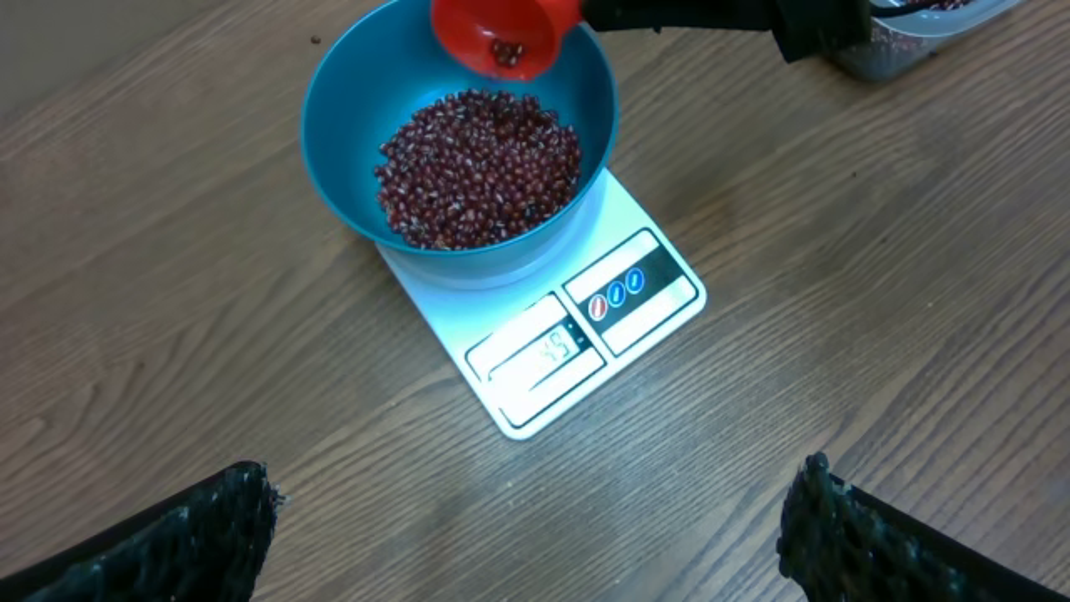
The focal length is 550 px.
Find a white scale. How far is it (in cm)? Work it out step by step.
Location: (544, 326)
Edge pixels: (445, 349), (645, 212)
Apparent span = √((645 − 445)² + (349 − 212)²) = 242 px
Actual span ≈ 15.2 cm
Depth = focal length × actual span / apparent span = 550 × 15.2 / 242 = 34.5 cm
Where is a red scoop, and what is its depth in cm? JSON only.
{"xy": [529, 24], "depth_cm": 27.0}
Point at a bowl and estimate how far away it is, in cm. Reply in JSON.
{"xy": [388, 72], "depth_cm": 33.1}
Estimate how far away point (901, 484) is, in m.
0.311
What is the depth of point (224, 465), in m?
0.334
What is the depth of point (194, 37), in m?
0.443
